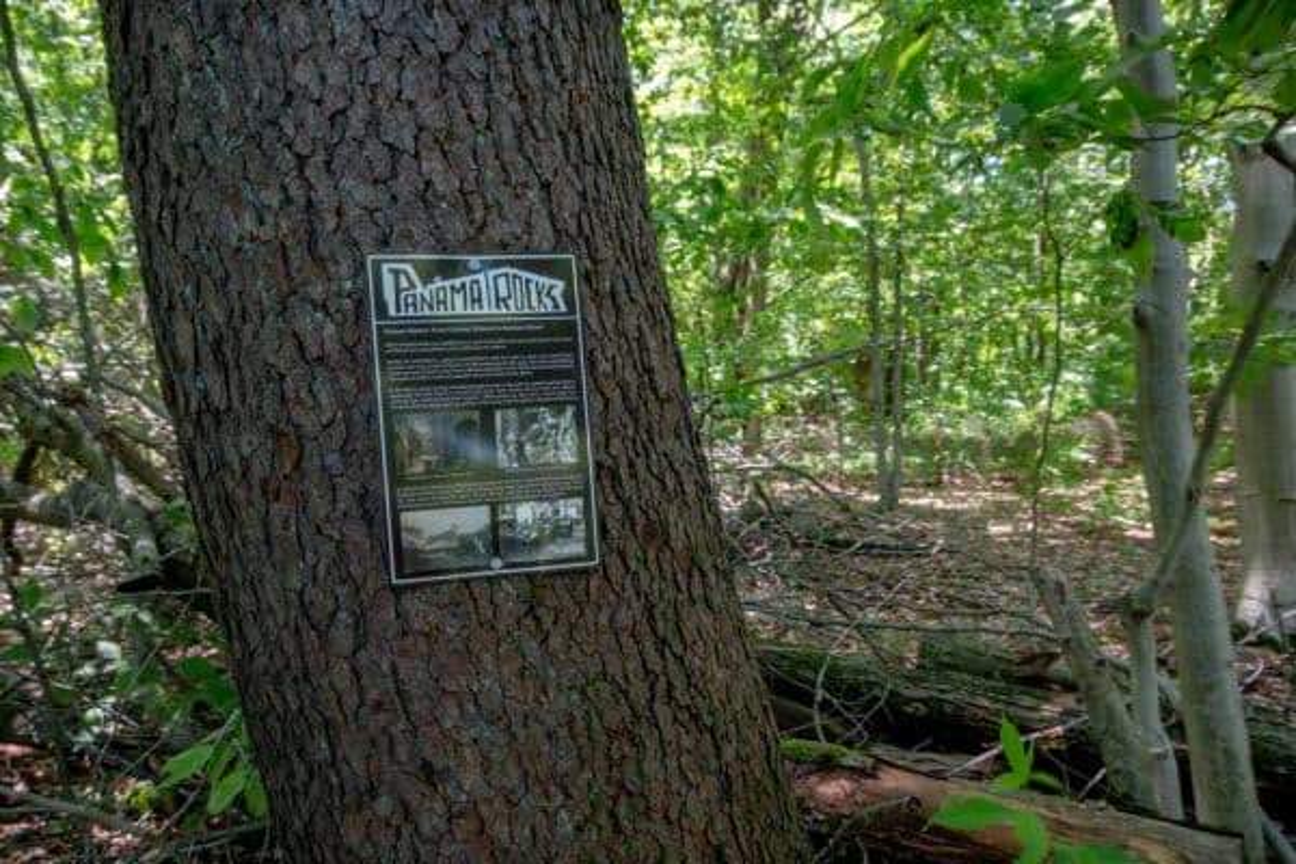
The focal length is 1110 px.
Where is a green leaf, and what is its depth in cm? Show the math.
Location: (973, 815)
Endpoints: (927, 821), (1018, 811)
Size in pixels = √((1018 - 927)² + (821 - 811)²) = 92 px
Actual size ≈ 11.0 cm
Depth = focal length × actual size / size in pixels = 1110 × 11.0 / 92 = 132.7 cm
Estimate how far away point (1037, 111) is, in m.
1.438
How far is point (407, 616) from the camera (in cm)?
127.0
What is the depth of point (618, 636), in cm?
134.9
